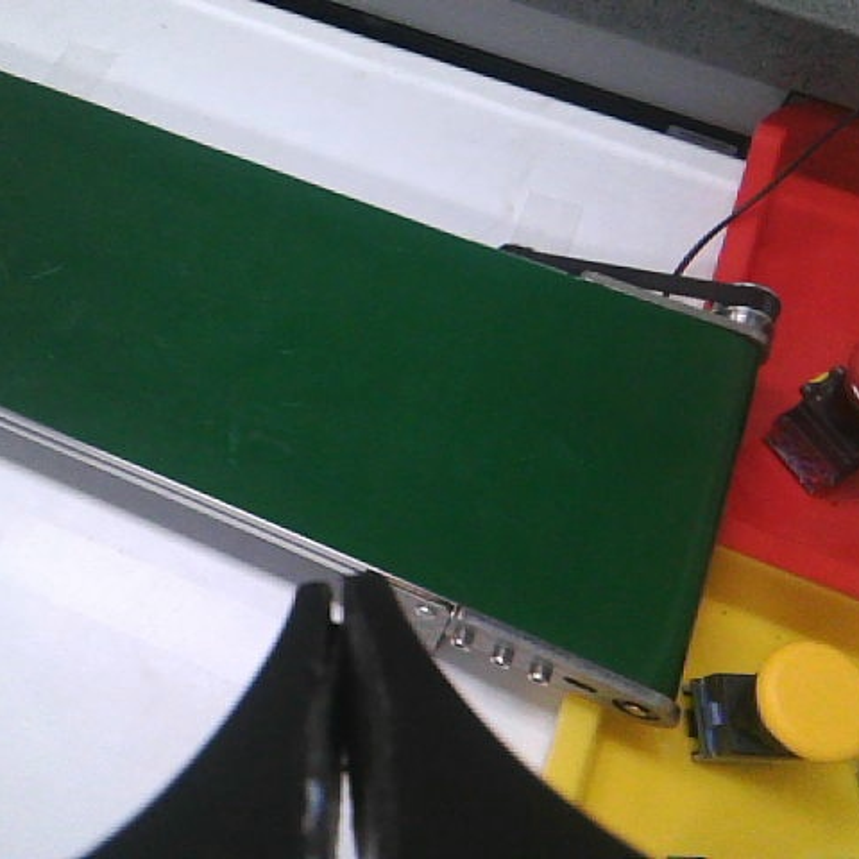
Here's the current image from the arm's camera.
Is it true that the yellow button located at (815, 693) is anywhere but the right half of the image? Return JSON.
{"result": "no"}

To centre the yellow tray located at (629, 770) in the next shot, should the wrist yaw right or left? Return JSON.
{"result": "right"}

